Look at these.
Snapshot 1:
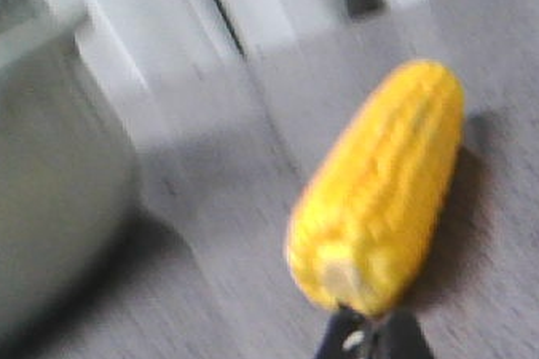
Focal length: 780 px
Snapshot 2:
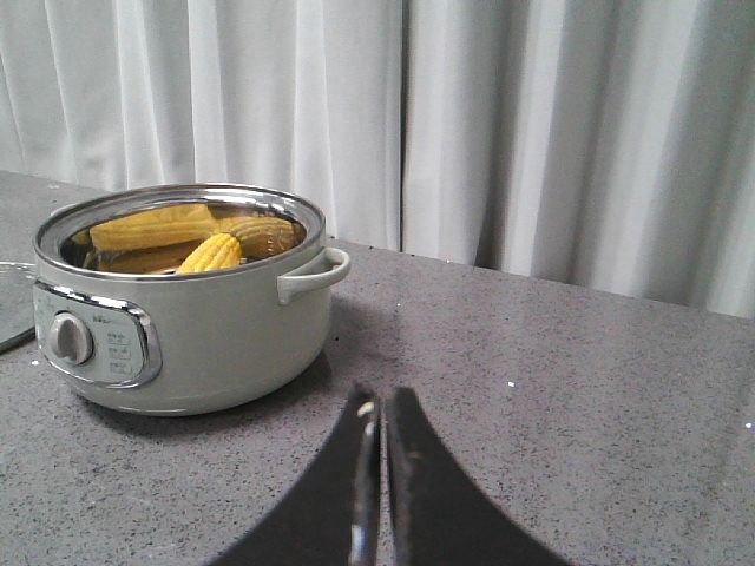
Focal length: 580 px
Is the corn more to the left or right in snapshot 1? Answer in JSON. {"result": "right"}
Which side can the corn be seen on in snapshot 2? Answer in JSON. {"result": "left"}
